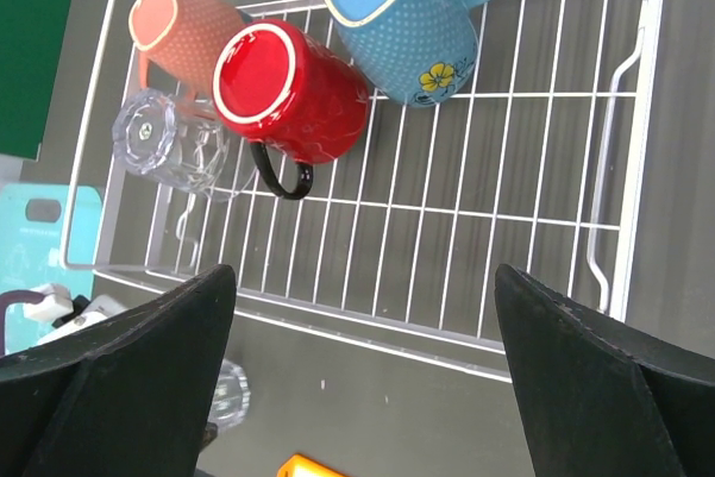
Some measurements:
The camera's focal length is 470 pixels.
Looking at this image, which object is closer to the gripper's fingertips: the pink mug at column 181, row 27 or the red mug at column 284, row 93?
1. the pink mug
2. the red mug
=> 2
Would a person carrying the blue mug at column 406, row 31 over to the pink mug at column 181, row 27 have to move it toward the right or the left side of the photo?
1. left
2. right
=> 1
